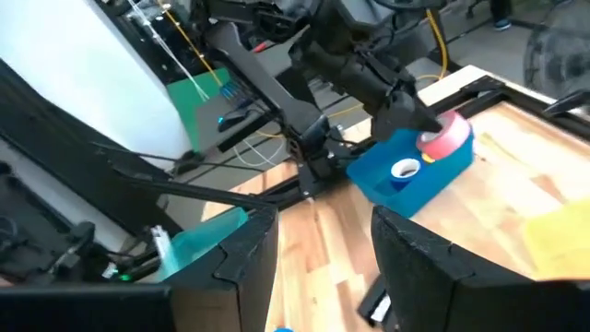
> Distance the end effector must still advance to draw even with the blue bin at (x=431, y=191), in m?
It's 0.322 metres.
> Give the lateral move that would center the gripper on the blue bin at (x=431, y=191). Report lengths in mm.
191 millimetres right, more or less.
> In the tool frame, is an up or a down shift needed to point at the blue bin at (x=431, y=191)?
Go down.
